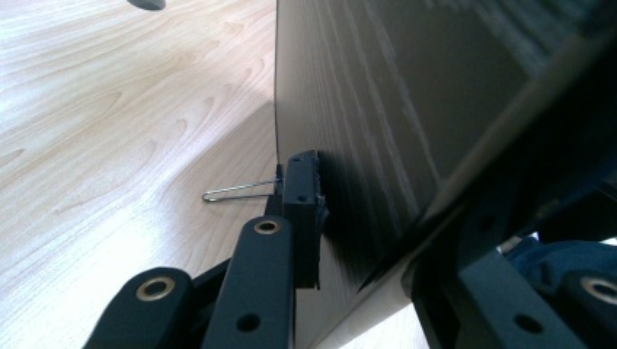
Input: Please tell me the depth of the spot at pixel 131,106 as seen from the camera.
A. 18 cm
B. 52 cm
C. 89 cm
D. 31 cm
Output: D
Input: Please tell me the depth of the spot at pixel 322,51 as seen from the camera.
A. 9 cm
B. 13 cm
Output: B
Input: Please tell me the depth of the spot at pixel 479,326 as seen from the camera.
A. 19 cm
B. 5 cm
C. 12 cm
D. 8 cm
Output: B
